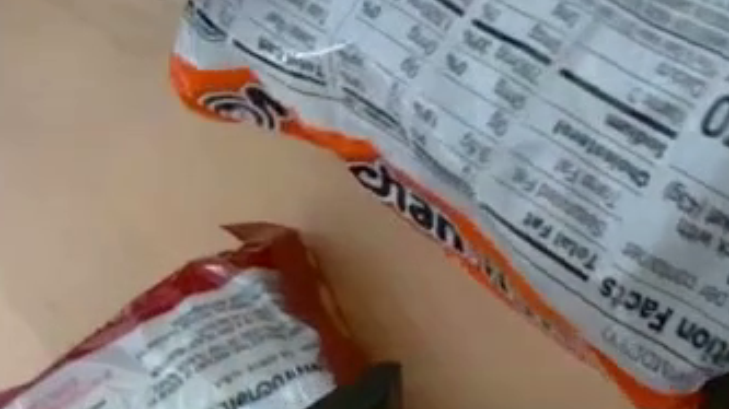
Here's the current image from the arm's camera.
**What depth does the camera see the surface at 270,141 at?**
Depth: 192 millimeters.

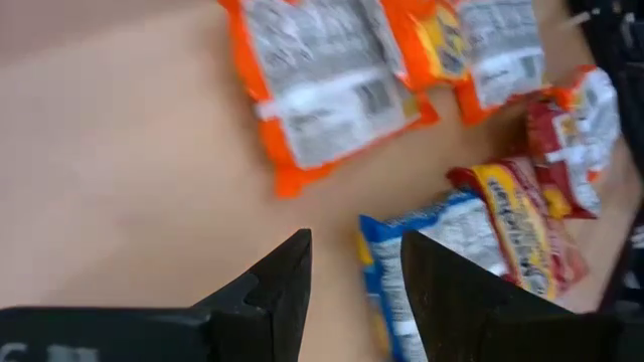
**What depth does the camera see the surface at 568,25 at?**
Depth: 448 millimeters.

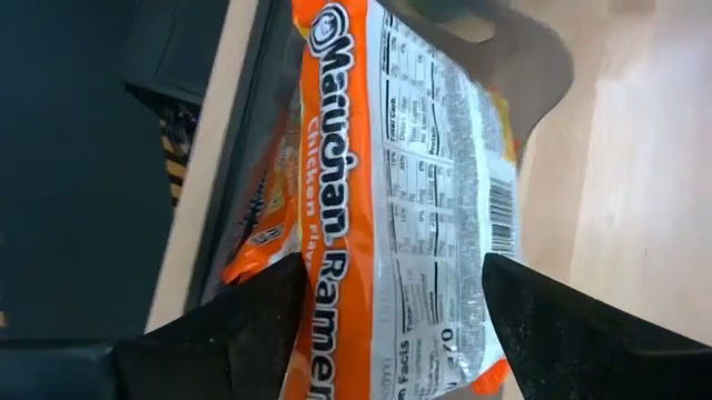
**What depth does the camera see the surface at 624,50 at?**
Depth: 301 millimeters.

